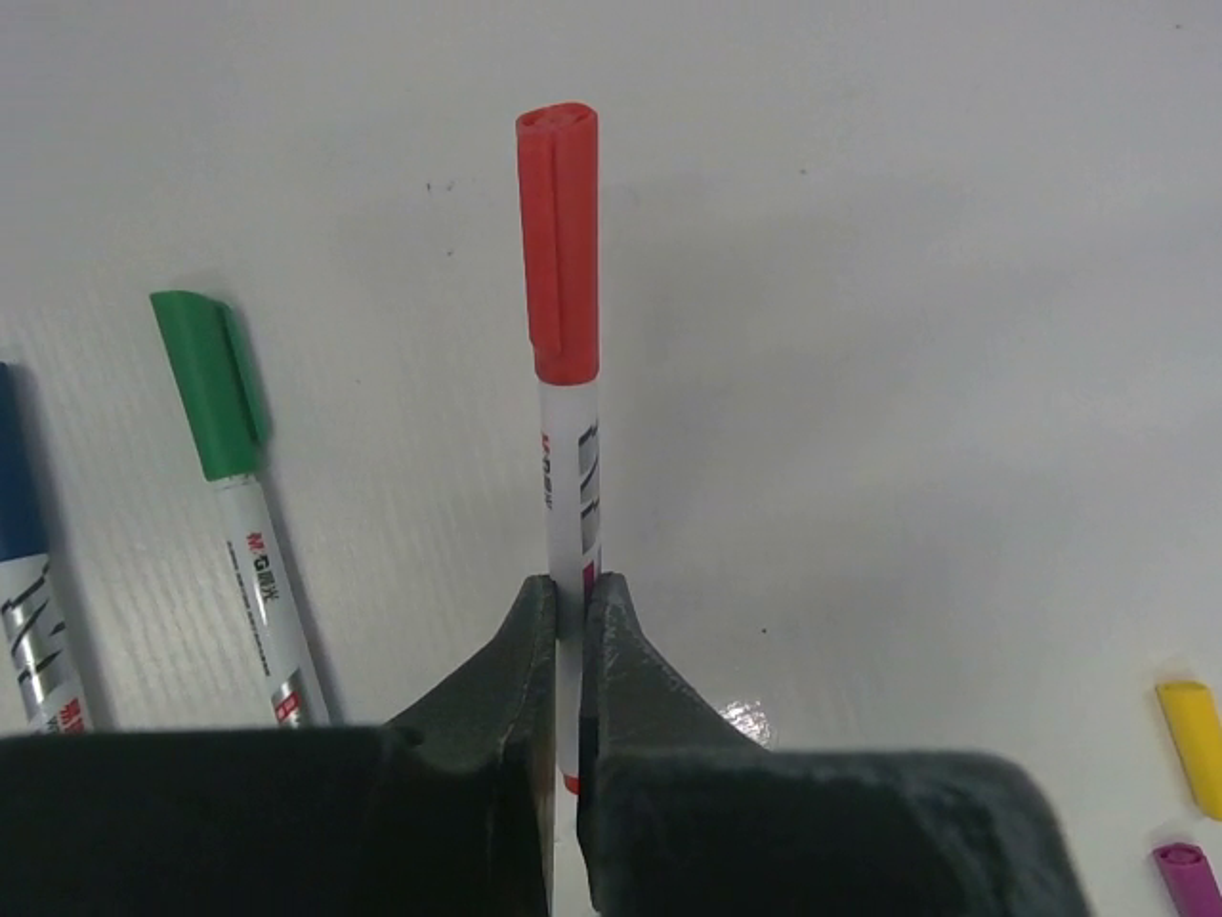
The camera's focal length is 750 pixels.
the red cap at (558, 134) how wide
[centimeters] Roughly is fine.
About 1 cm.

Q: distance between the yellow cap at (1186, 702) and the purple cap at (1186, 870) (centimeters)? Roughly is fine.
It's about 5 cm.

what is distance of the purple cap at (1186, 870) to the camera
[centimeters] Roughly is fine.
About 21 cm from the camera.

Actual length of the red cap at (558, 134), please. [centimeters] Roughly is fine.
I'd put the red cap at (558, 134) at 4 cm.

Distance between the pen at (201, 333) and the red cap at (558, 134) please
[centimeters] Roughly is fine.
That's roughly 10 cm.

